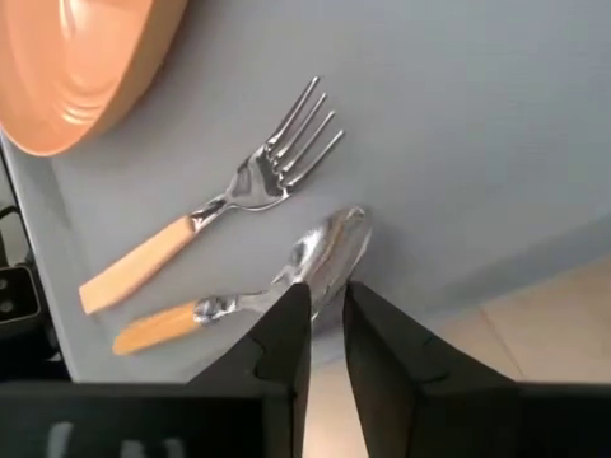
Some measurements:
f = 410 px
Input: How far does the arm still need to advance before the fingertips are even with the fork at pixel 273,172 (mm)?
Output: 68 millimetres.
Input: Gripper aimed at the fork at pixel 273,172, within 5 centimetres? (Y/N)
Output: Y.
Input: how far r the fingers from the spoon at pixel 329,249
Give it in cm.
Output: 3 centimetres.
